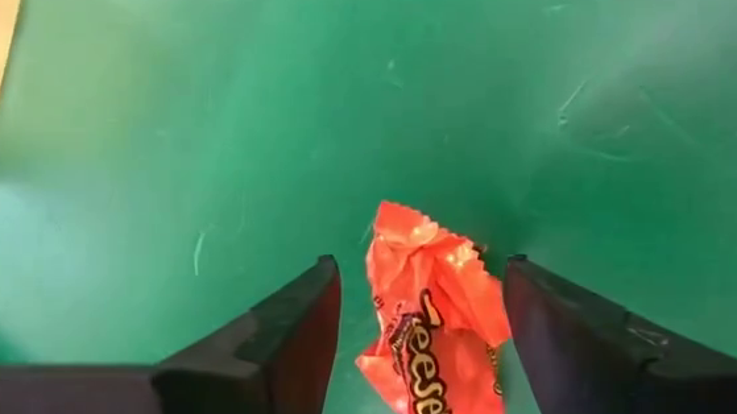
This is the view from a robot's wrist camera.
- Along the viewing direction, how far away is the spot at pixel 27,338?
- Approximately 21.2 centimeters.
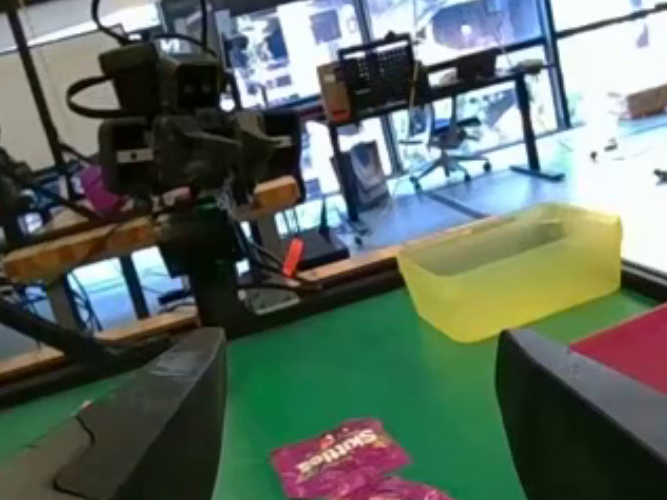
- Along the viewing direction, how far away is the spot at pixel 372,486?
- Approximately 40.9 centimeters.
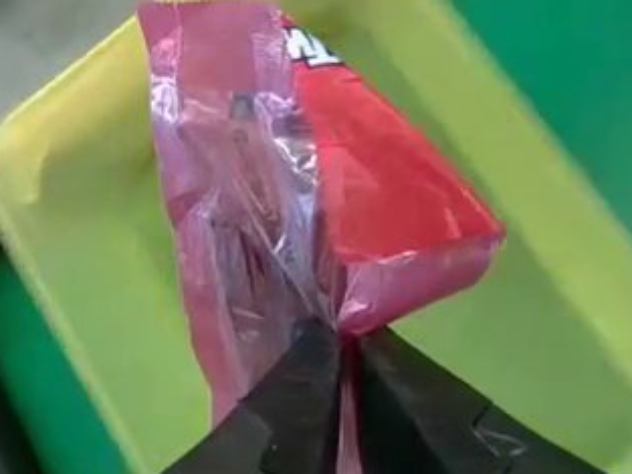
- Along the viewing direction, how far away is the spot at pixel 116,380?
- Approximately 17.4 centimeters.
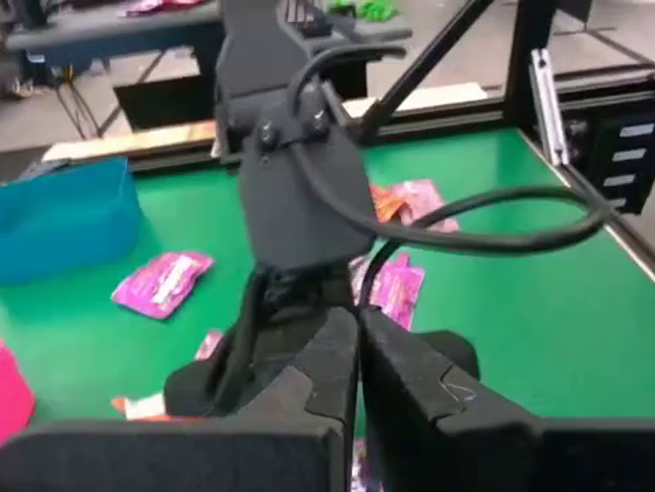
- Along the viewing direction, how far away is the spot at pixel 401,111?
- Approximately 68.2 centimeters.
